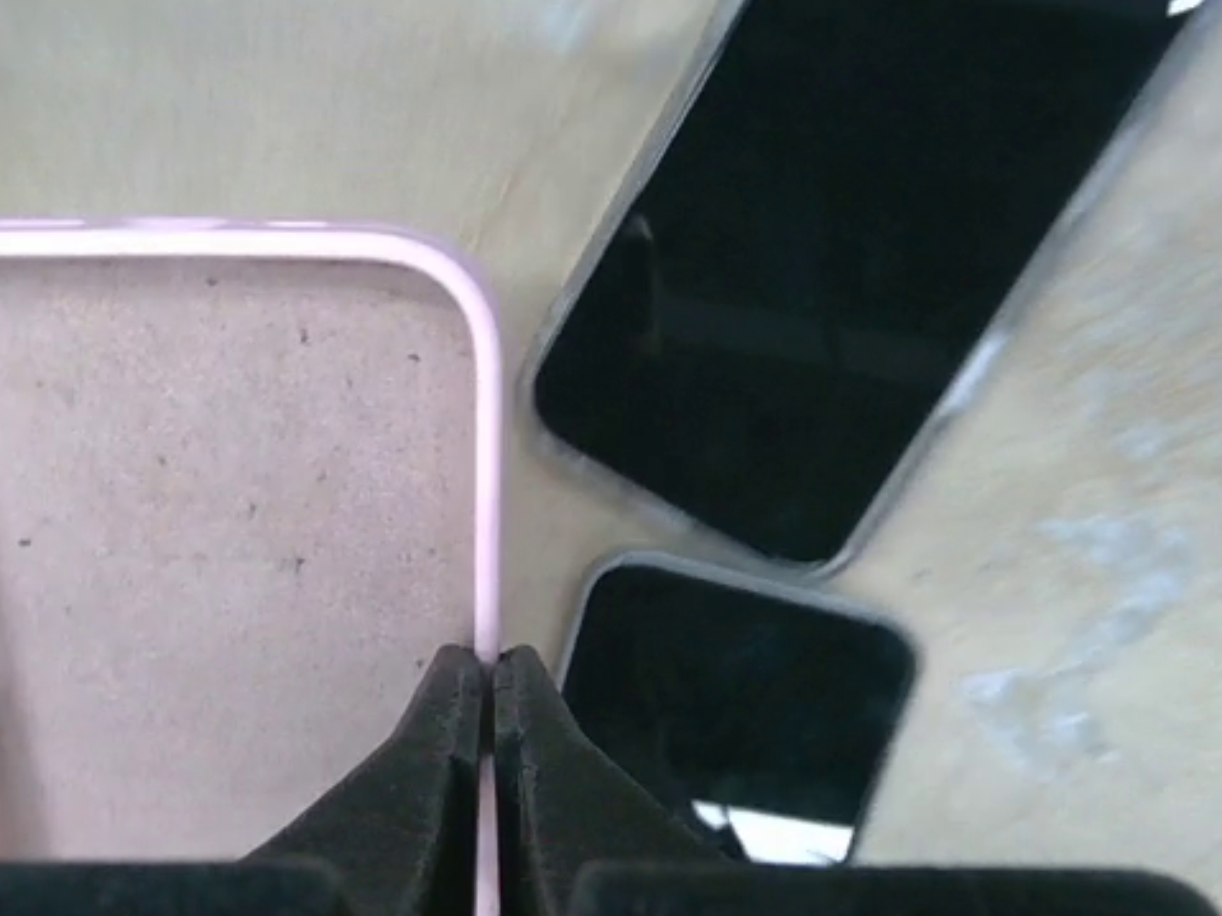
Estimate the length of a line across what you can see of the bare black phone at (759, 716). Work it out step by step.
Actual size ≈ 6.9 cm
Opposite edges: (563, 654), (884, 756)
Size in pixels = sqrt((884 - 563)^2 + (756 - 654)^2) = 337 px
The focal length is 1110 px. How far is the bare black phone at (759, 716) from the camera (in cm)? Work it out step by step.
Depth = focal length * actual size / size in pixels = 1110 * 6.9 / 337 = 22.7 cm
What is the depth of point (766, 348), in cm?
20.8
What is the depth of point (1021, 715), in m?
0.23
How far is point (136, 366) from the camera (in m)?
0.14
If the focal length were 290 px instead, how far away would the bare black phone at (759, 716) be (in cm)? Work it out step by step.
Depth = focal length * actual size / size in pixels = 290 * 6.9 / 337 = 5.9 cm
